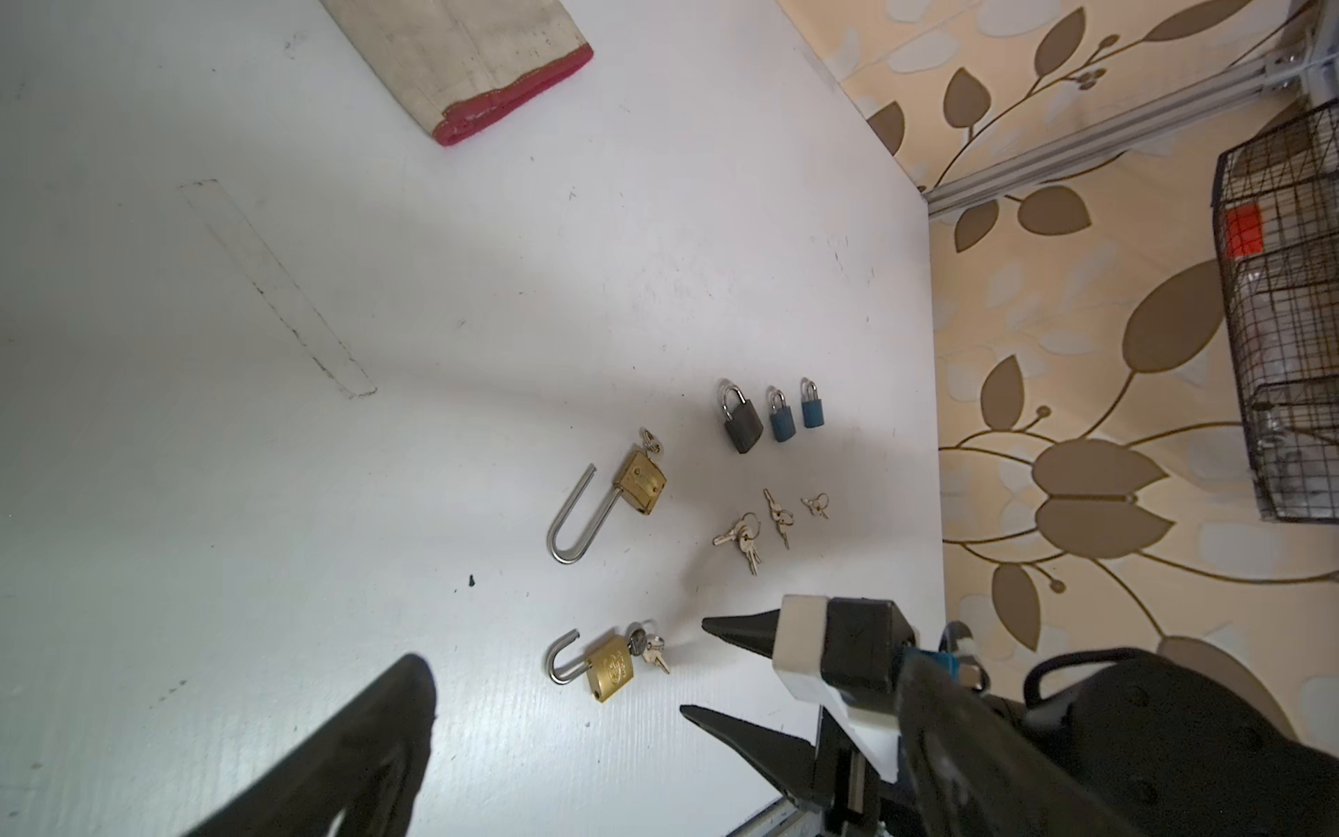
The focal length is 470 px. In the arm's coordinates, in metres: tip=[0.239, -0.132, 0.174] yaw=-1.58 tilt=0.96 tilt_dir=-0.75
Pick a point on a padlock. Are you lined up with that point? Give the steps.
Padlock: pixel (741, 423)
Going straight down, the gripper lands at: (408, 591)
Error right in the image ≈ 0.226 m
Error up in the image ≈ 0.096 m
Image right, in the arm's axes = (cos(yaw), sin(yaw)) = (cos(-1.58), sin(-1.58)) = (-0.009, -1.000)
Image up, in the arm's axes = (-sin(yaw), cos(yaw)) = (1.000, -0.009)
Move = error right * image right + error up * image up = 0.226 * (-0.009, -1.000) + 0.096 * (1.000, -0.009) = (0.094, -0.227) m
New position = tip + move = (0.239, -0.132) + (0.094, -0.227) = (0.333, -0.359) m
Distance to move = sqrt(0.094^2 + (-0.227)^2) = 0.246 m
Lined up (within 0.02 m)? 0.246 >= 0.02, so no
